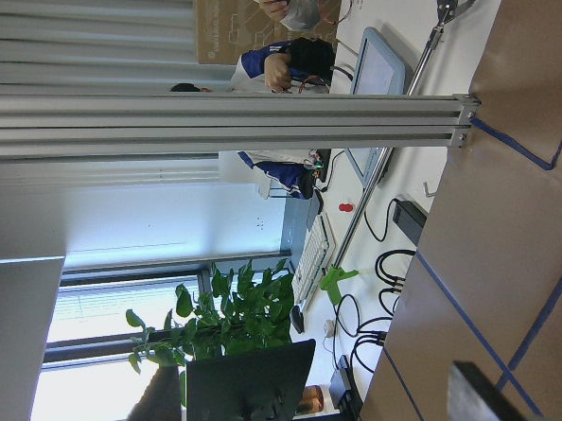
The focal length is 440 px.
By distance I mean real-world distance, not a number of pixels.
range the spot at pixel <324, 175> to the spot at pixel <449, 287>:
71 cm
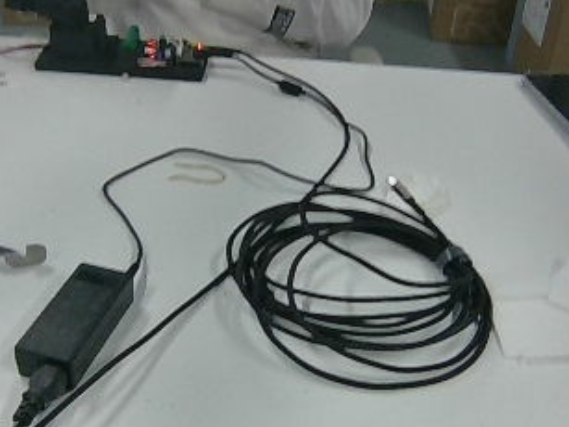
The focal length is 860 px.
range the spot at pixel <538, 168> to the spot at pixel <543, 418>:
35 cm
